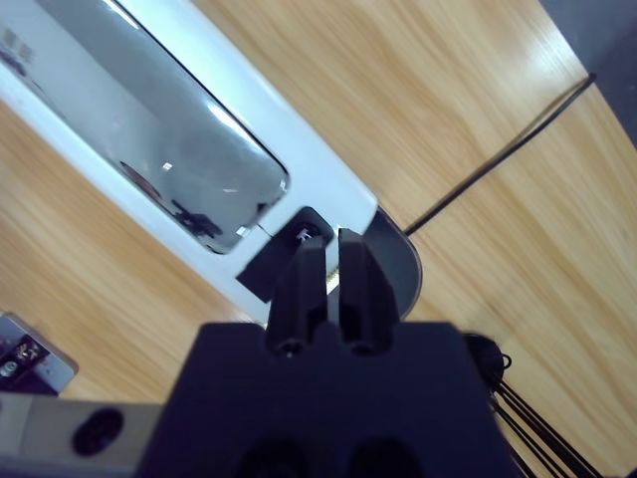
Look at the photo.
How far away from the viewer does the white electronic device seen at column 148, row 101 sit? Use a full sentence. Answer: The camera sees the white electronic device seen at column 148, row 101 at a depth of 11.8 centimeters.
